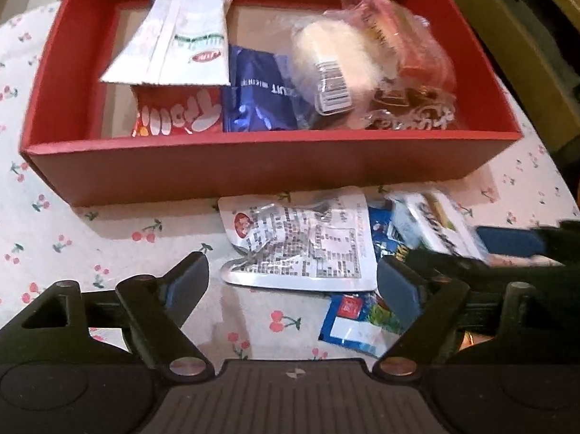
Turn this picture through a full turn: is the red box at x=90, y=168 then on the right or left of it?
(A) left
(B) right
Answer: A
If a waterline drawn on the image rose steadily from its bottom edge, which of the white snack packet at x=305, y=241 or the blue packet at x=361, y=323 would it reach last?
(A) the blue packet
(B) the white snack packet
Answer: B
